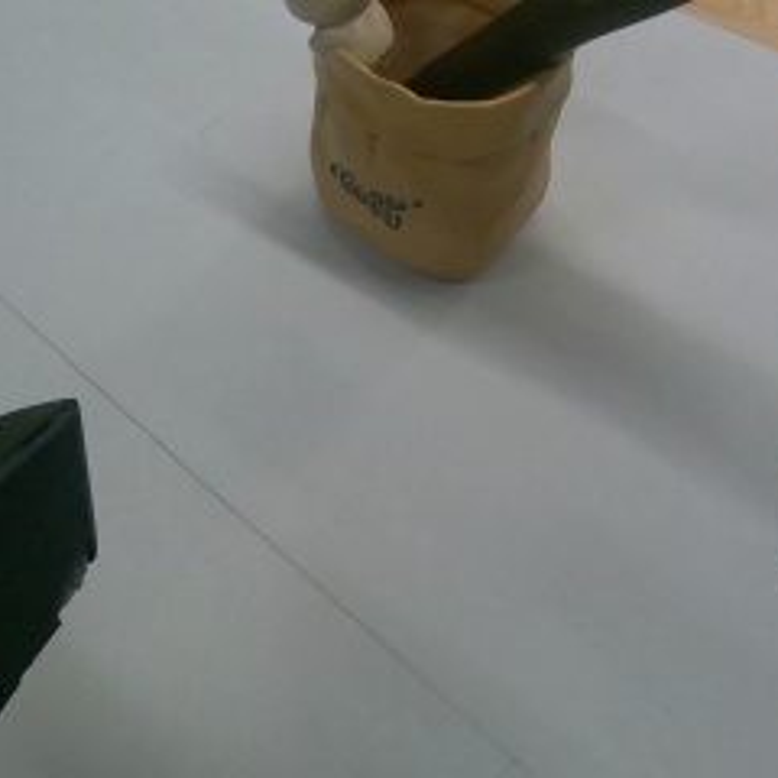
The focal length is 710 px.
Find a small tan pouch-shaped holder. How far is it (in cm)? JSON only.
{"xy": [426, 166], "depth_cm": 20.6}
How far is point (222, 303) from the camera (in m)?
0.254
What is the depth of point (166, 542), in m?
0.211
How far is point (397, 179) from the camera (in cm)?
21.5
